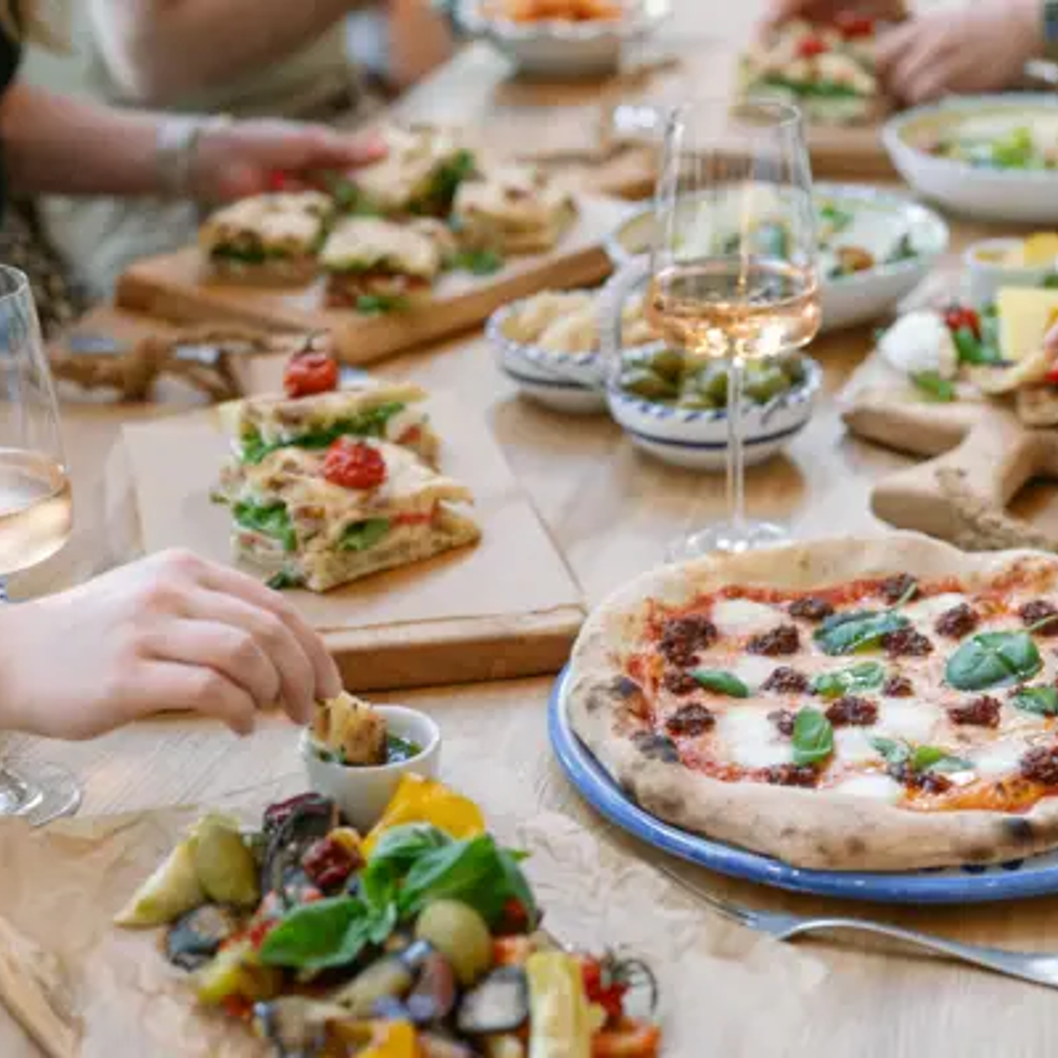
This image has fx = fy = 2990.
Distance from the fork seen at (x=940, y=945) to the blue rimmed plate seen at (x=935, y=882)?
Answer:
approx. 0.03 m
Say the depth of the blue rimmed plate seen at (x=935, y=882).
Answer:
approx. 1.19 m
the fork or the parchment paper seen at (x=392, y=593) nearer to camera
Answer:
the fork
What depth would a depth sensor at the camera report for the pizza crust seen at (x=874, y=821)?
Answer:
approx. 1.19 m
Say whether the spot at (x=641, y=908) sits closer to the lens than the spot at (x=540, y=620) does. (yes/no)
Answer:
yes
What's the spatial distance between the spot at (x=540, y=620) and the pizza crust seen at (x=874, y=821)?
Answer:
approx. 0.27 m
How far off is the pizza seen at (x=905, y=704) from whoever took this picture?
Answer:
approx. 1.30 m
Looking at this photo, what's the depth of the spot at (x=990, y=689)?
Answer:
approx. 1.32 m
